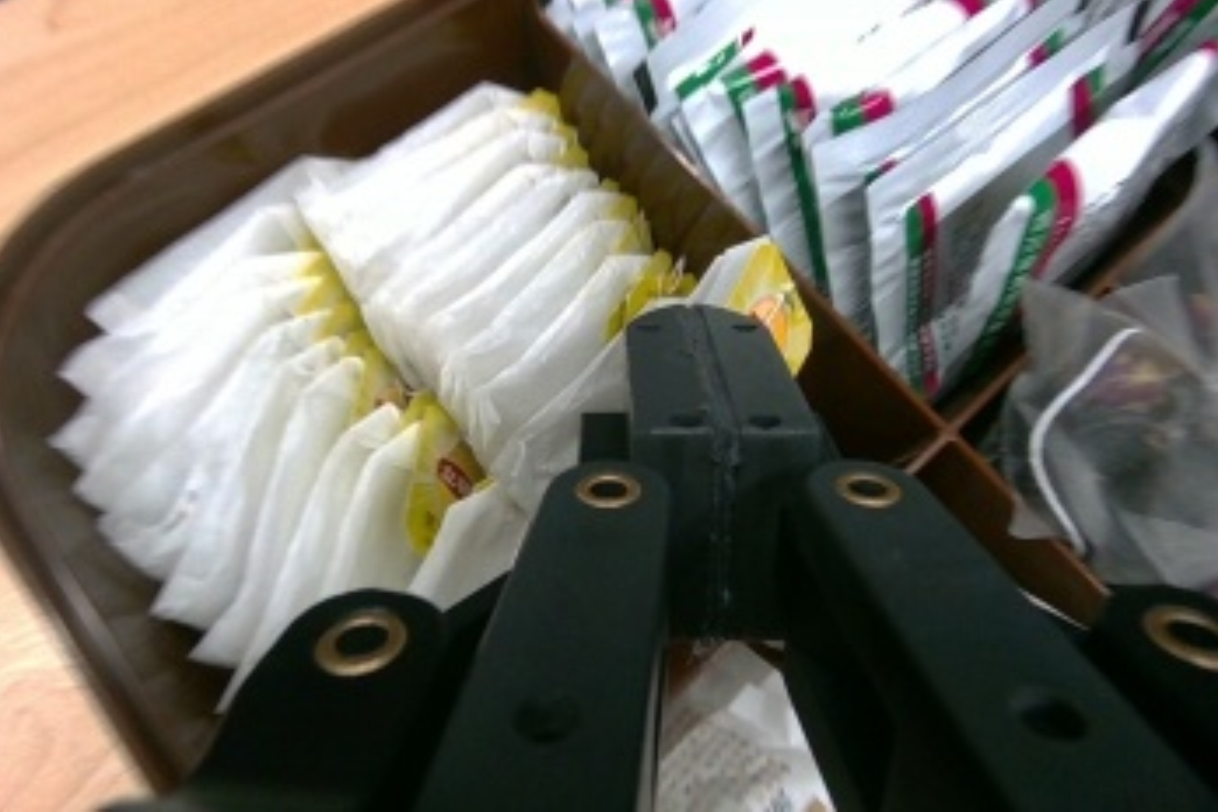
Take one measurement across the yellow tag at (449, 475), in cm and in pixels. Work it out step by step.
Physical span ~ 1.3 cm
Edge pixels: (413, 473), (479, 477)
Span in pixels = sqrt((479 - 413)**2 + (477 - 473)**2) = 66 px
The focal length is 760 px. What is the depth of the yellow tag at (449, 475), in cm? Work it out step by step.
Depth = focal length * physical span / span in pixels = 760 * 1.3 / 66 = 15.0 cm
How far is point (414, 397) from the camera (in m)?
0.152
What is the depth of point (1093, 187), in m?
0.138
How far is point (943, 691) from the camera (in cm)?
5.2
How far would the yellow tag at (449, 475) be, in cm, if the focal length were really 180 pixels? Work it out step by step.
Depth = focal length * physical span / span in pixels = 180 * 1.3 / 66 = 3.5 cm
